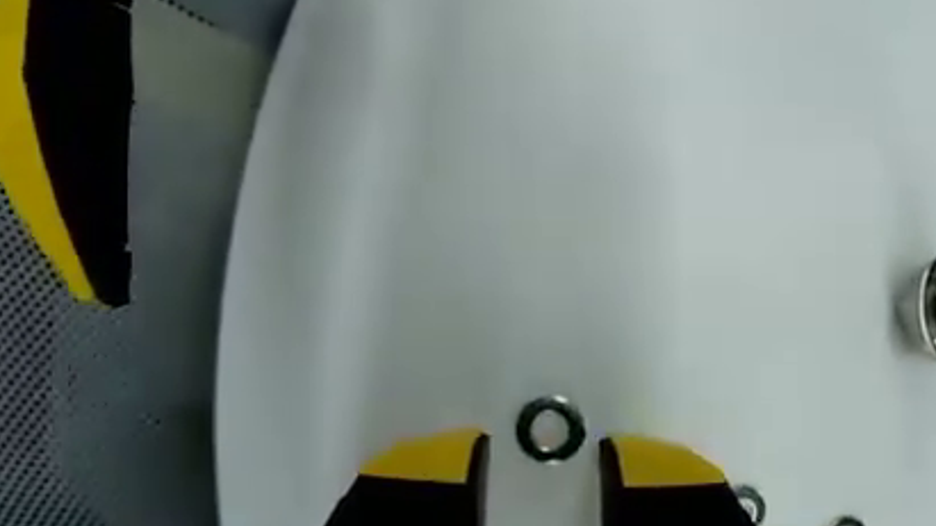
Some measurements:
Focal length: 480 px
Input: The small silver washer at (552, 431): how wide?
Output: 1.9 cm
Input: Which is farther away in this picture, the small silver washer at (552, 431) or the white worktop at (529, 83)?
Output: the white worktop
